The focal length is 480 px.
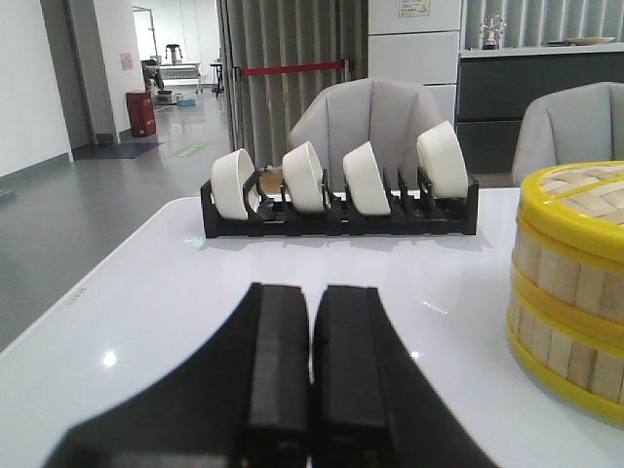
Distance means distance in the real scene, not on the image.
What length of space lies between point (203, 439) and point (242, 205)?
652 millimetres

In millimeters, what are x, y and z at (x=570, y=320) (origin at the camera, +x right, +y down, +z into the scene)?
(191, 80, 357)

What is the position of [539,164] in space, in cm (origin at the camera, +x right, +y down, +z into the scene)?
(46.5, -9.9, 98.6)

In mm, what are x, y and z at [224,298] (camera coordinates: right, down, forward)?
(-101, 99, 549)

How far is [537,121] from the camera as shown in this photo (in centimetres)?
104.2

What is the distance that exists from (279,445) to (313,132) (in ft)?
4.93

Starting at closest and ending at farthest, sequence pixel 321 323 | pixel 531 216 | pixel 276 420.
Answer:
pixel 276 420, pixel 321 323, pixel 531 216

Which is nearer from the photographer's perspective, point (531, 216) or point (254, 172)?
point (531, 216)

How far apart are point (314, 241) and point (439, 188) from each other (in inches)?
7.78

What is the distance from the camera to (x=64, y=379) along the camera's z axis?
42.5 centimetres

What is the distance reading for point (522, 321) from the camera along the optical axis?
1.358 feet

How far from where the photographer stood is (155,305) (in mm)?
543

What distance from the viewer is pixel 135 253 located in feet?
2.24

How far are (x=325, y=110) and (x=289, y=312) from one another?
1509mm

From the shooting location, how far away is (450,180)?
0.69 metres

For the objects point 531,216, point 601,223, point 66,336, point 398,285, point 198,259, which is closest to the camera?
point 601,223

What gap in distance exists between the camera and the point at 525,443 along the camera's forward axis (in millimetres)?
338

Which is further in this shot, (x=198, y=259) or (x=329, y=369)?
(x=198, y=259)

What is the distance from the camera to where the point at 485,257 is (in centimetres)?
62.8

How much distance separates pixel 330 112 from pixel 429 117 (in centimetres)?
32.4

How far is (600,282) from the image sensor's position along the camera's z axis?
333mm

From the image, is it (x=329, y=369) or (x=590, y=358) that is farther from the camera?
(x=590, y=358)

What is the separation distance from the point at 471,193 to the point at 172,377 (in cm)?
65.5
